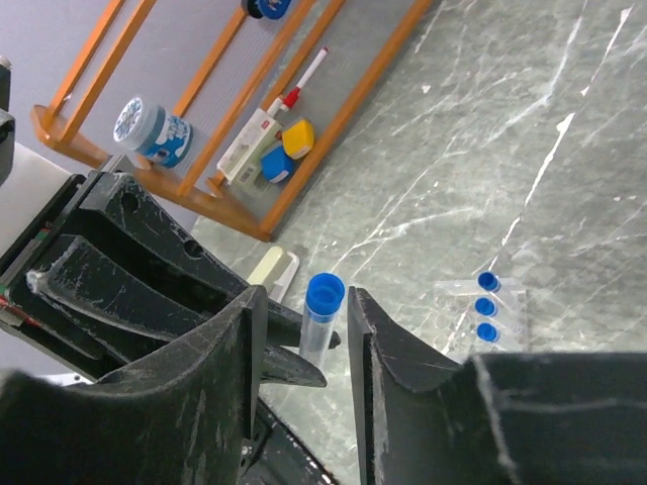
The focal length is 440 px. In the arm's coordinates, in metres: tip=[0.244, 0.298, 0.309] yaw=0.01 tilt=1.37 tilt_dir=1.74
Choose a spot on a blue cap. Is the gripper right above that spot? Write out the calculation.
Blue cap: pixel (327, 290)
Spot straight below the gripper: (309, 296)
Error right in the image ≈ 0.005 m
Error up in the image ≈ 0.001 m
Image right, in the arm's axes = (cos(yaw), sin(yaw)) = (cos(0.01), sin(0.01)) = (1.000, 0.010)
Image up, in the arm's axes = (-sin(yaw), cos(yaw)) = (-0.010, 1.000)
Move = error right × image right + error up × image up = 0.005 × (1.000, 0.010) + 0.001 × (-0.010, 1.000) = (0.005, 0.001) m
Goal = tip + move = (0.244, 0.298) + (0.005, 0.001) = (0.249, 0.299) m
Length of the move = √(0.005² + 0.001²) = 0.005 m
Lined up (within 0.02 m)? 0.005 < 0.02, so yes
